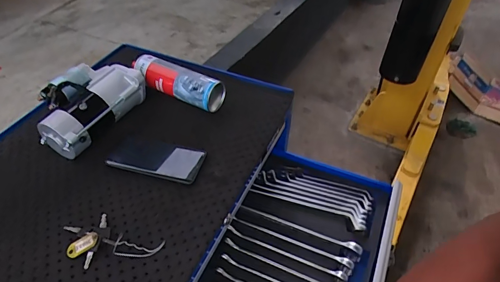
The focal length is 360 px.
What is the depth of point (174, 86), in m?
0.730
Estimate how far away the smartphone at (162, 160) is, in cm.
63.9
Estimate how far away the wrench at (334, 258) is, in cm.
70.8
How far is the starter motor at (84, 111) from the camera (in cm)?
68.3
